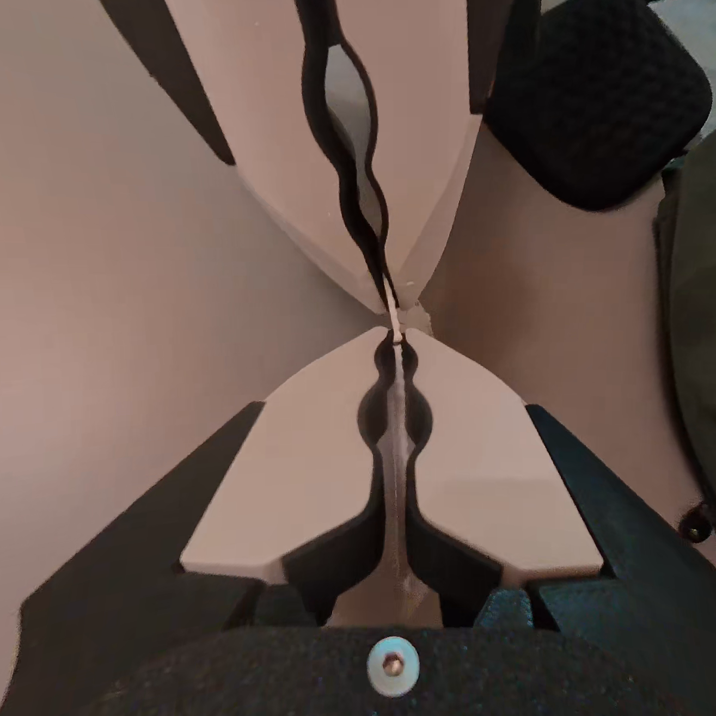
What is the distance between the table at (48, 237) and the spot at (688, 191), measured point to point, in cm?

31.2 cm

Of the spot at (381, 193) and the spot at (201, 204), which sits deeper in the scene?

the spot at (201, 204)

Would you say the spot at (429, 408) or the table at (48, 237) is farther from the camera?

the table at (48, 237)

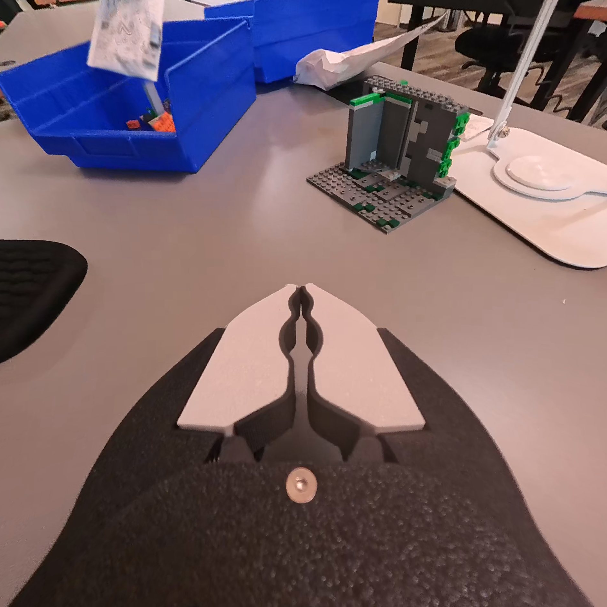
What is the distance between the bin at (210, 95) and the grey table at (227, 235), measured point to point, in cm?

21.5 cm

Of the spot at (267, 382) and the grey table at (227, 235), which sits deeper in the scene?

the grey table at (227, 235)

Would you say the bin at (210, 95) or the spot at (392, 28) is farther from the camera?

the spot at (392, 28)

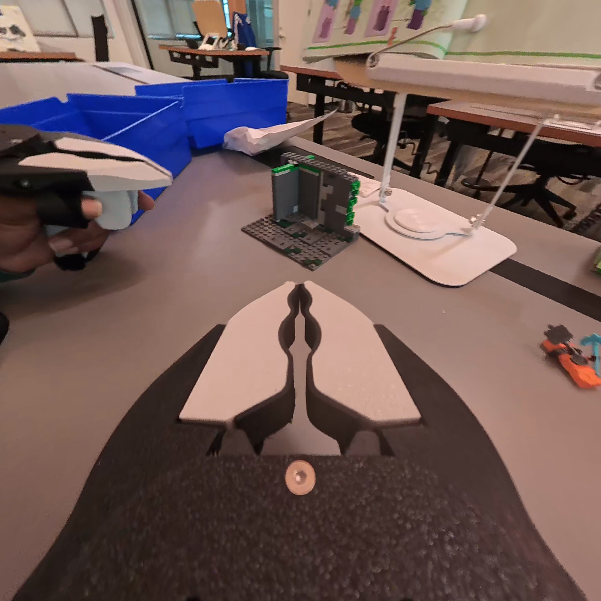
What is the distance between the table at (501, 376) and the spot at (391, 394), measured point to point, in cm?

19.6 cm

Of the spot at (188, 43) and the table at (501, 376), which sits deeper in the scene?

the spot at (188, 43)

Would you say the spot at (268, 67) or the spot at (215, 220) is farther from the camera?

the spot at (268, 67)

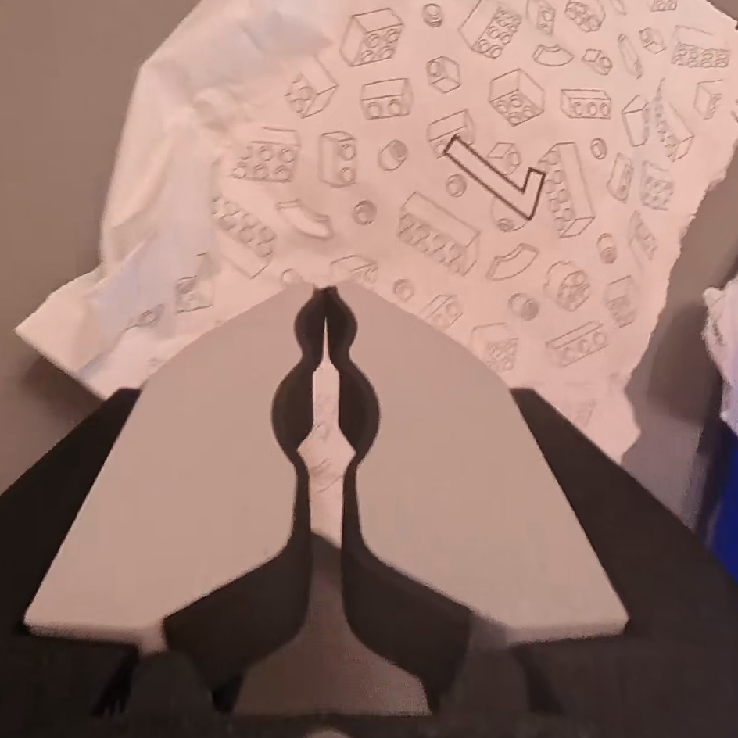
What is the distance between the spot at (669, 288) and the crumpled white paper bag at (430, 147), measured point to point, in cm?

11.4 cm

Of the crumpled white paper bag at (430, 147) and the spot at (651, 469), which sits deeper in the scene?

the spot at (651, 469)

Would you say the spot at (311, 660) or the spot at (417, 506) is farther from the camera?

the spot at (311, 660)

